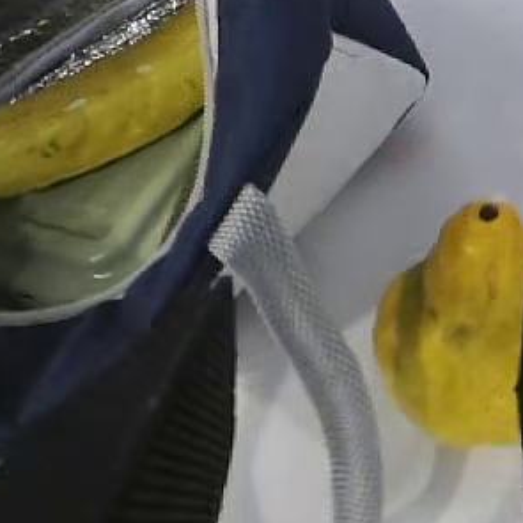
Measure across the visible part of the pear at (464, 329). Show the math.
Actual size ≈ 7.9 cm
Edge pixels: (428, 431), (509, 204)
Size in pixels = √((509 − 428)² + (431 − 204)²) = 241 px
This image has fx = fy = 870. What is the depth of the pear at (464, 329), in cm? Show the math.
Distance from the camera = focal length × actual size ÷ size in pixels = 870 × 7.9 ÷ 241 = 28.5 cm
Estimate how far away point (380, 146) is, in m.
0.417
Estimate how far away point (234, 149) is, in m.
0.223
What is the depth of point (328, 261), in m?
0.384
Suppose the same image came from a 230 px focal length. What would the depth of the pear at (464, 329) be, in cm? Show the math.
Distance from the camera = focal length × actual size ÷ size in pixels = 230 × 7.9 ÷ 241 = 7.5 cm
